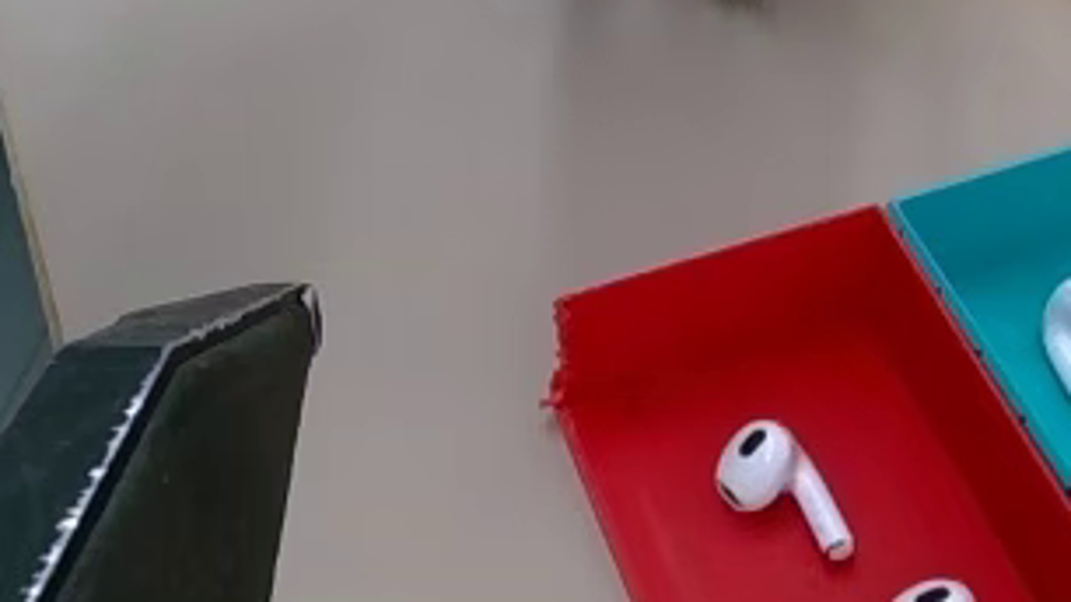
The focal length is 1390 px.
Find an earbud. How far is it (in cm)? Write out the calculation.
Position in the image: (761, 467)
Edges: (732, 440), (848, 556)
Apparent span = sqrt((848 - 732)^2 + (556 - 440)^2) = 164 px
Real span: about 3.1 cm
Depth = focal length * real span / apparent span = 1390 * 3.1 / 164 = 26.3 cm
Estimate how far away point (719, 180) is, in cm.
32.4
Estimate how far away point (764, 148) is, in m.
0.331
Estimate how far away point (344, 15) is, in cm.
36.4
